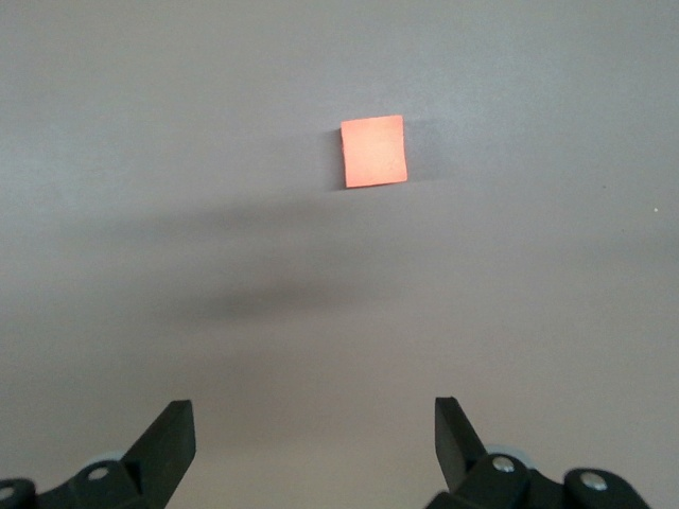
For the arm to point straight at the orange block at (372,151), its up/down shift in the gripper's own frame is 0.14m up.
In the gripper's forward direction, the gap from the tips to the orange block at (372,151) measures 0.26m.
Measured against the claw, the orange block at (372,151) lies right.
